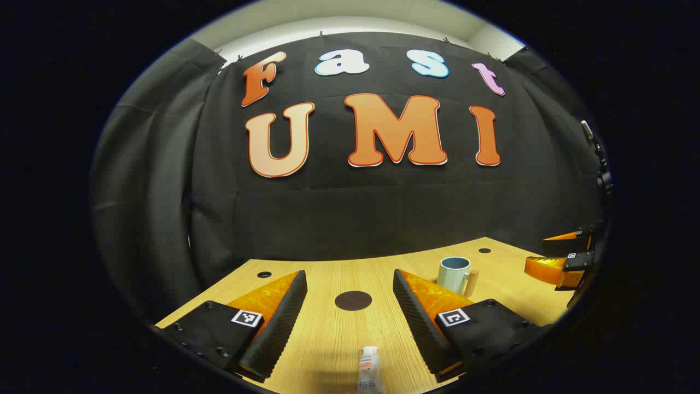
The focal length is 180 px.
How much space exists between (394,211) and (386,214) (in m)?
0.032

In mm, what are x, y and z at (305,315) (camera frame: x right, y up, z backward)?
(-92, -273, -287)

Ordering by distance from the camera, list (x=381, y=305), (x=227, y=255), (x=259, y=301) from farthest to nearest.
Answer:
(x=227, y=255) → (x=381, y=305) → (x=259, y=301)

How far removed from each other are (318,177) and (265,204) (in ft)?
0.760

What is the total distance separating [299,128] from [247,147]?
9.20 inches

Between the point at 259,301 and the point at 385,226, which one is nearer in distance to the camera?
the point at 259,301

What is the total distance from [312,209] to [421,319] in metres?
0.561

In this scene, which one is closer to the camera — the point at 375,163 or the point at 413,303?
the point at 413,303

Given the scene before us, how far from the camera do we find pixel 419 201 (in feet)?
1.979

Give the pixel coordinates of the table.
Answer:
(327, 339)

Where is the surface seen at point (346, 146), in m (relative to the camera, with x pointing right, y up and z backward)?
(-0.010, 0.218, -0.592)

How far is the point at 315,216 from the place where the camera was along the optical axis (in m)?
0.601

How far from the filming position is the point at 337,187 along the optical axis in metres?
0.600

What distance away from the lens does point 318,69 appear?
1.800ft

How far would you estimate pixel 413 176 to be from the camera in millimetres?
600

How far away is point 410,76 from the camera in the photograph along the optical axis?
566mm

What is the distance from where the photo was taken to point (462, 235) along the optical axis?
601mm

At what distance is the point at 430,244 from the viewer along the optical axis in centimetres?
60.1
